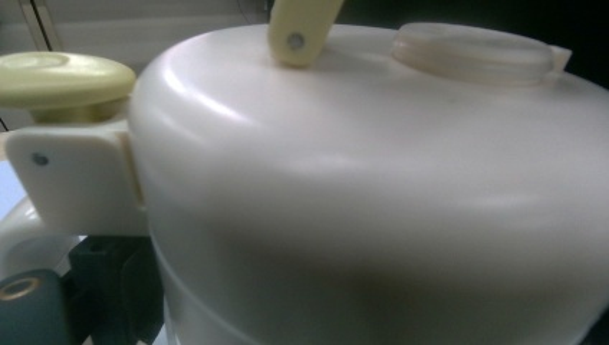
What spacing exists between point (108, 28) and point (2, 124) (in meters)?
0.465

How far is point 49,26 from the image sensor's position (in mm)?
1017

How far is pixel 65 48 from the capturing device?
106.7 cm

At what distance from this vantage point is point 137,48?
3.921 ft

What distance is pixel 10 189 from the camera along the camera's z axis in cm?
19.3

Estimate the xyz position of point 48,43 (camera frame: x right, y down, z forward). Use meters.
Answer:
(-0.855, -0.430, 1.031)

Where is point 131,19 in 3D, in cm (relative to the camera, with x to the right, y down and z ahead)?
(-64.0, -56.6, 114.1)

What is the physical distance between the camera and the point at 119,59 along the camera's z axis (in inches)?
46.62

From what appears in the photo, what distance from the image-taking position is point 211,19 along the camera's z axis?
124.8 cm

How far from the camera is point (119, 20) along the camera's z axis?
112.7 cm

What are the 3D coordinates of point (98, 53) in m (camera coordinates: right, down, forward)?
(-0.759, -0.437, 1.137)

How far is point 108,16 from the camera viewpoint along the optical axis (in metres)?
1.104

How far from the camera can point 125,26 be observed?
1.144m
